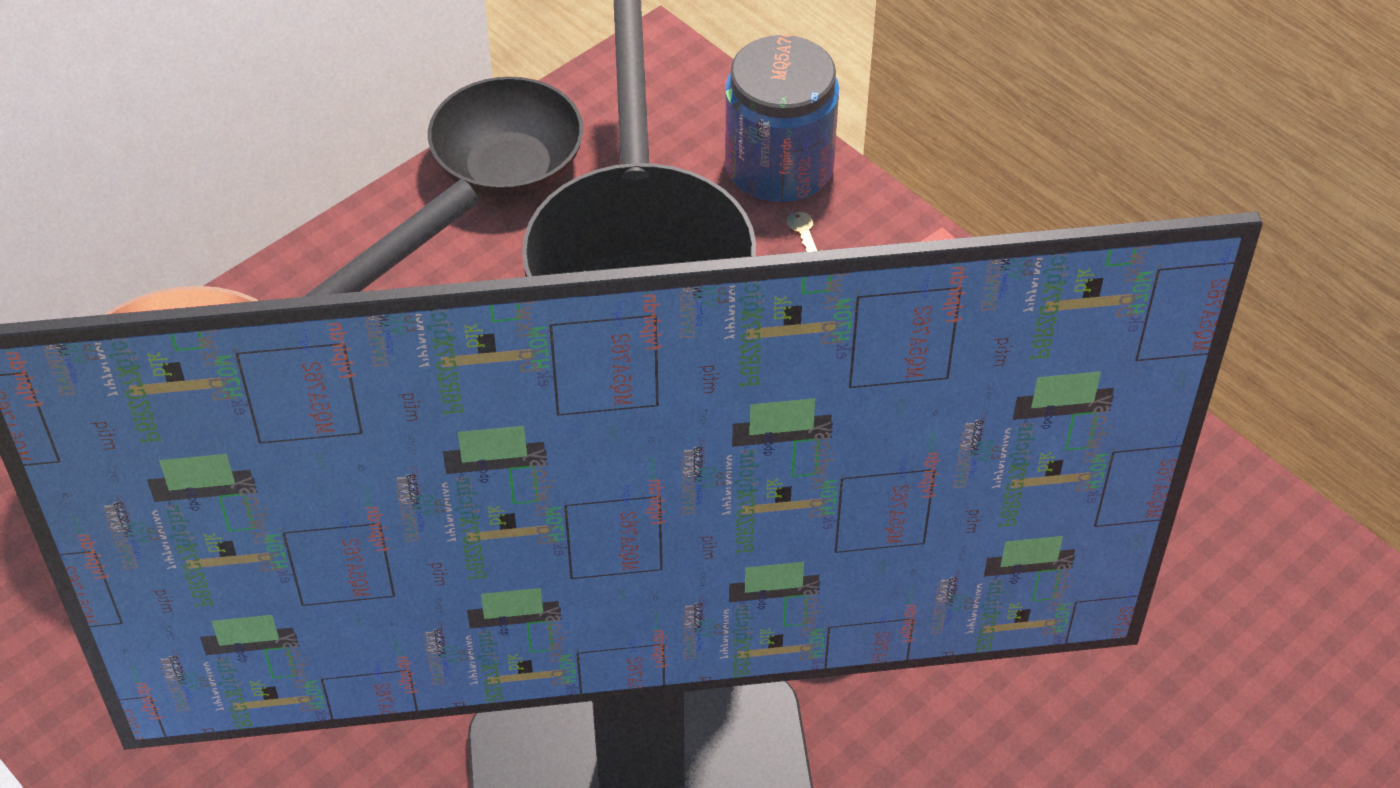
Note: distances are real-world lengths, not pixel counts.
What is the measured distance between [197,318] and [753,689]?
1.909 ft

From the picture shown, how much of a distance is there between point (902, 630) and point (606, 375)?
309mm

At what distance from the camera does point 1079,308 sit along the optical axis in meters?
1.06

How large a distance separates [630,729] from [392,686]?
0.546 feet

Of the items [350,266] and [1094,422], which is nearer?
[1094,422]

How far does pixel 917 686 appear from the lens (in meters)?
1.47

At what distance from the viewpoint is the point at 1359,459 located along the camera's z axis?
6.497 feet

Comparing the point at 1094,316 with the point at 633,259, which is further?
the point at 633,259

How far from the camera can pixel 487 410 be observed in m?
1.07

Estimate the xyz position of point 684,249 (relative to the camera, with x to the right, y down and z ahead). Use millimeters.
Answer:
(-12, -112, 1696)

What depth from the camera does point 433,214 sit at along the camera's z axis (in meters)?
1.57

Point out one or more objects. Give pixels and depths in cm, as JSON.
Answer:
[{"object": "jar", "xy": [781, 118], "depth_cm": 167.0}]

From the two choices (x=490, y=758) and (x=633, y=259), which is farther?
(x=633, y=259)

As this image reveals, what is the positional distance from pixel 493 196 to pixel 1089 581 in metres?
0.66

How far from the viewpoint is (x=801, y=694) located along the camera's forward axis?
4.800 ft

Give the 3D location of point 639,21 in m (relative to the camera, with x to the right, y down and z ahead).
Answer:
(-0.047, -0.291, 1.705)

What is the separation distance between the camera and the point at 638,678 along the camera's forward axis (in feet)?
4.20

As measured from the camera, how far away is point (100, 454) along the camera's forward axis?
1.06 metres
